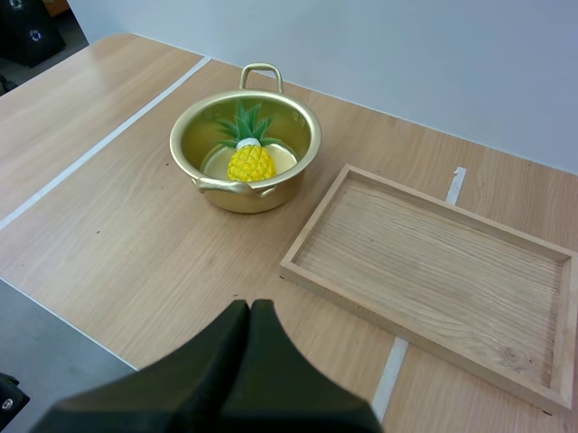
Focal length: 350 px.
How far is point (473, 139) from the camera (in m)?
0.480
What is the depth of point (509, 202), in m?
0.419
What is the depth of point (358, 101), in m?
0.527
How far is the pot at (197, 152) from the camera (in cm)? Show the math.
Real size ≈ 15.8 cm
Edge pixels: (212, 96), (292, 198)
Apparent size = √((292 − 212)² + (198 − 96)²) = 130 px
Distance = focal length × real size ÷ apparent size = 350 × 15.8 ÷ 130 = 42.5 cm
